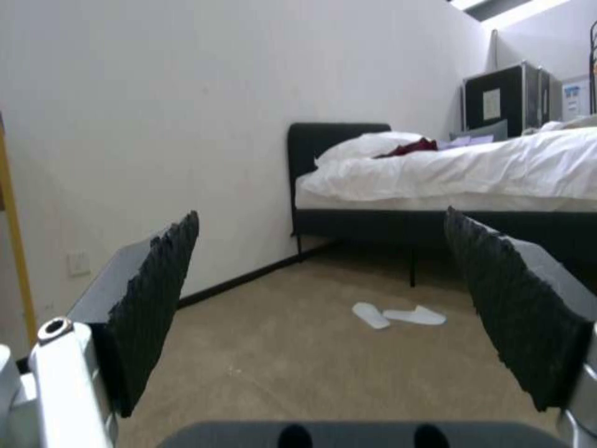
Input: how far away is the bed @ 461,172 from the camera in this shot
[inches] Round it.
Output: 57
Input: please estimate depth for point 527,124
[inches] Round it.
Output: 158
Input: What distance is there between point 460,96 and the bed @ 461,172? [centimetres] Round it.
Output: 367
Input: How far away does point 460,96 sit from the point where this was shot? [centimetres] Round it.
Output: 449
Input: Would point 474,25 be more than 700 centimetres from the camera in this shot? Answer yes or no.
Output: No.
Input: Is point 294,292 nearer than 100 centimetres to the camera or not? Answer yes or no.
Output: No.
